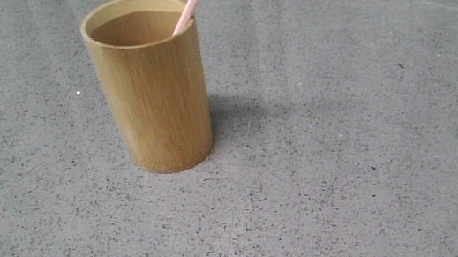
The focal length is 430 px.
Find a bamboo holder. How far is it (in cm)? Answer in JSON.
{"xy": [150, 72], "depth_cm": 31.2}
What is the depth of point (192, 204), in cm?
37.2
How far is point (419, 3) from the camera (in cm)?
61.1
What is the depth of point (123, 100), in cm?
33.1
